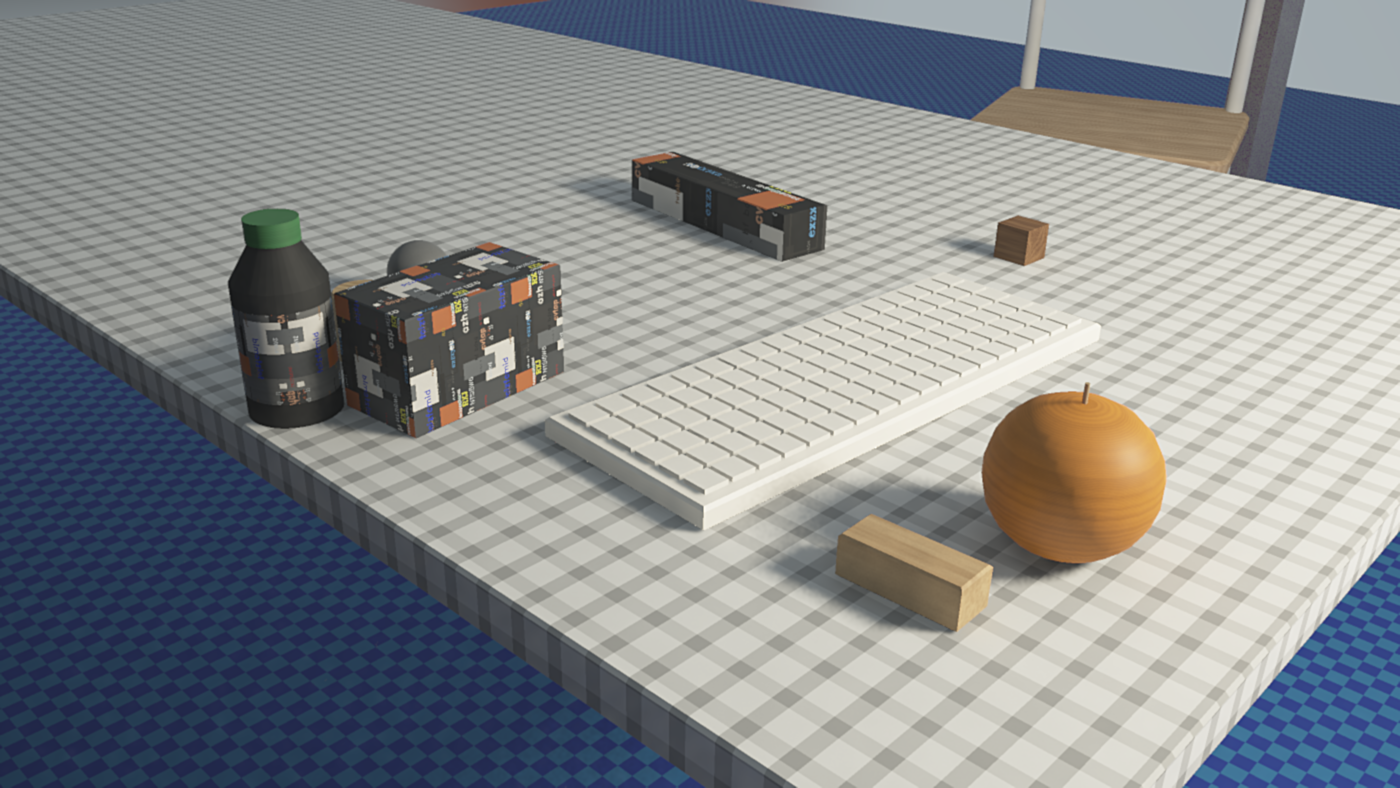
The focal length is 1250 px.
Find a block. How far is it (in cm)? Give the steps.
Location: (914, 571)
Edge pixels: (838, 540), (987, 604)
Size in the image = √((987 − 838)² + (604 − 540)²) = 162 px
Real size ≈ 7.2 cm
Distance = focal length × real size ÷ size in the image = 1250 × 7.2 ÷ 162 = 55.6 cm
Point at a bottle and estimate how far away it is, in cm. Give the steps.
Location: (284, 325)
Edge pixels: (269, 209), (298, 427)
Size in the image = √((298 − 269)² + (427 − 209)²) = 220 px
Real size ≈ 12.2 cm
Distance = focal length × real size ÷ size in the image = 1250 × 12.2 ÷ 220 = 69.3 cm
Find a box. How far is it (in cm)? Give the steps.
Location: (730, 205)
Edge pixels: (717, 235), (738, 174)
Size in the image = √((738 − 717)² + (235 − 174)²) = 65 px
Real size ≈ 5.5 cm
Distance = focal length × real size ÷ size in the image = 1250 × 5.5 ÷ 65 = 105.8 cm
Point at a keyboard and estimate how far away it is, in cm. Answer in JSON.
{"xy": [814, 395], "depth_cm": 71.6}
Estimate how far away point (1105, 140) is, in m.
2.080
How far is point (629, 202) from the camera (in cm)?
109.2
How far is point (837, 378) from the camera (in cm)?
73.5
